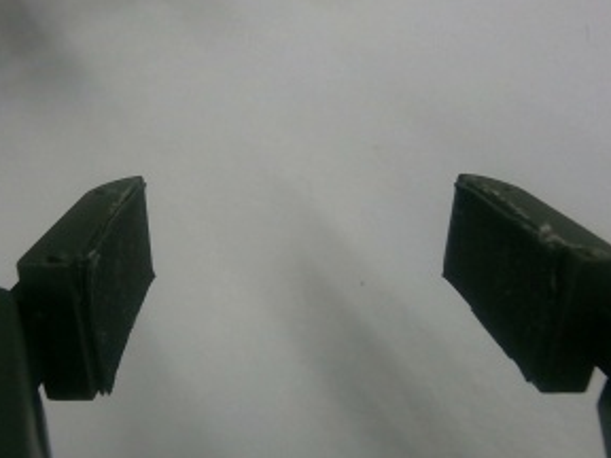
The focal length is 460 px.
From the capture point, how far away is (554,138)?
0.189m

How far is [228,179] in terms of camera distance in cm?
19.1

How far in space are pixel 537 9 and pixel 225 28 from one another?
0.152 m

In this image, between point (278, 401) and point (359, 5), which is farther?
point (359, 5)

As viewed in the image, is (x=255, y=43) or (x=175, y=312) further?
(x=255, y=43)

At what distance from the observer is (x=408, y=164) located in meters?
0.188

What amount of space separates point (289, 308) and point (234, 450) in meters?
0.048

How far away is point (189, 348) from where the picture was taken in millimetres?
157

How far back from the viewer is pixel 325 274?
16.8cm

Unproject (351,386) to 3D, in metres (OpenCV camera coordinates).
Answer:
(0.014, 0.050, 0.148)

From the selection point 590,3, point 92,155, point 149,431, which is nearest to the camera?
point 149,431

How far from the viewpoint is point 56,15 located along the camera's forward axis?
0.257m

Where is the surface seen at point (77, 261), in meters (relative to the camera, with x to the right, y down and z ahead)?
(-0.034, 0.005, 0.067)

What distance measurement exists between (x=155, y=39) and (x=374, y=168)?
14.1cm

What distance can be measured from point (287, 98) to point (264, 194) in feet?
0.171

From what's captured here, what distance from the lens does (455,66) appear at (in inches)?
8.32

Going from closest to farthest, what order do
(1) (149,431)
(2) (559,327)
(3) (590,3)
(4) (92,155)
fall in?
(2) (559,327), (1) (149,431), (4) (92,155), (3) (590,3)

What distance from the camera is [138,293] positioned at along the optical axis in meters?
0.092

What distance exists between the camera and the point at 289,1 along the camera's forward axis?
24.4 centimetres

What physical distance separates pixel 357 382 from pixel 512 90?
0.140 meters

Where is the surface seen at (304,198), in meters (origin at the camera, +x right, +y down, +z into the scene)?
(-0.001, -0.012, 0.184)

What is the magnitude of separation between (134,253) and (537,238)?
73 millimetres

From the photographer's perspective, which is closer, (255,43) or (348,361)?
(348,361)
